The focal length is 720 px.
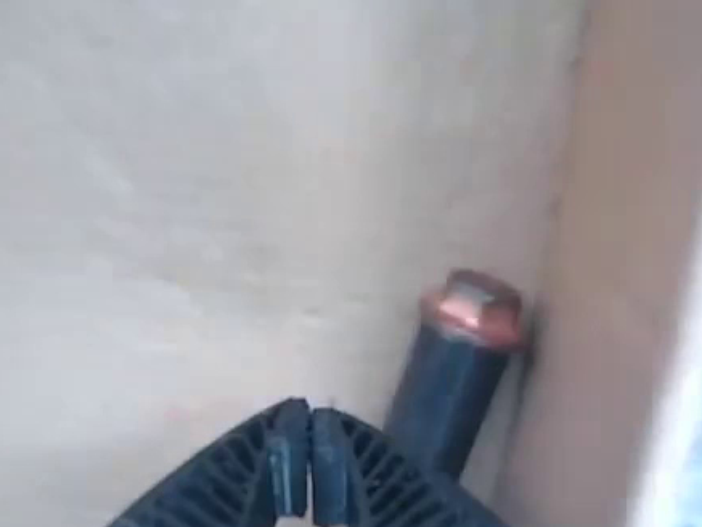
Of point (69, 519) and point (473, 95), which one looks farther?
point (69, 519)

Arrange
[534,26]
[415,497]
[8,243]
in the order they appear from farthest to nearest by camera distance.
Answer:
[8,243] → [534,26] → [415,497]

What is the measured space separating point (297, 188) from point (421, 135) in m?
0.027

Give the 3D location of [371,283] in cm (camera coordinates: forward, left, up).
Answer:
(15.0, -0.4, -0.4)

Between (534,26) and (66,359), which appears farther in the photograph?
(66,359)

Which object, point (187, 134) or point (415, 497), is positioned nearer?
point (415, 497)

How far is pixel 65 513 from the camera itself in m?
0.169

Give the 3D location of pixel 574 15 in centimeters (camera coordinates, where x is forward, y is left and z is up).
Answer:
(13.4, -4.2, 4.6)

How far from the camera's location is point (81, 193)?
0.508 ft

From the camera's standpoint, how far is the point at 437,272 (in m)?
0.148

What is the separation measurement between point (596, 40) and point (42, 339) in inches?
5.07

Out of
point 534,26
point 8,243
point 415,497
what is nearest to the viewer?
point 415,497

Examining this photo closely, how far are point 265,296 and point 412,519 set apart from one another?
69mm

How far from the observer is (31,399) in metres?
0.166

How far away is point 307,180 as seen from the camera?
0.148 meters

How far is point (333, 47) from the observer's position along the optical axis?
0.142 m

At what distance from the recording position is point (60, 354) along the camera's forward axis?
0.163 m

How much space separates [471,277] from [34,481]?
11.0 cm

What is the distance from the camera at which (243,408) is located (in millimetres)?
159

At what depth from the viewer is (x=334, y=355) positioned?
0.154m

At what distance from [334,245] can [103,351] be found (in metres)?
0.056

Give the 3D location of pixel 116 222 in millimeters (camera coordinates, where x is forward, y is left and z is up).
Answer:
(155, 48, 8)
